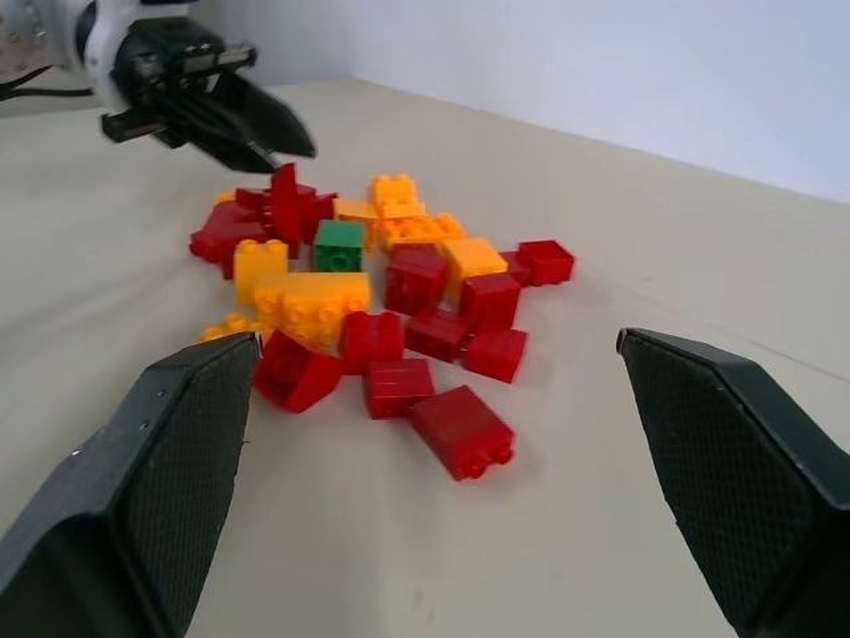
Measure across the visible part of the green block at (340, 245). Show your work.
Real size ≈ 3.1 cm
Edges: (314, 245), (363, 245)
Size in pixels = 363 − 314 = 49 px
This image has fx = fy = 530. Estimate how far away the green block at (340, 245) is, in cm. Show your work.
Depth = focal length × real size / size in pixels = 530 × 3.1 / 49 = 33.5 cm
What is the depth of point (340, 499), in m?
0.213
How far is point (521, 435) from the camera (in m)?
0.251
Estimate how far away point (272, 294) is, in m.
0.284
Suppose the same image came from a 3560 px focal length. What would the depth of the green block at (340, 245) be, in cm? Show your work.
Depth = focal length × real size / size in pixels = 3560 × 3.1 / 49 = 225.2 cm
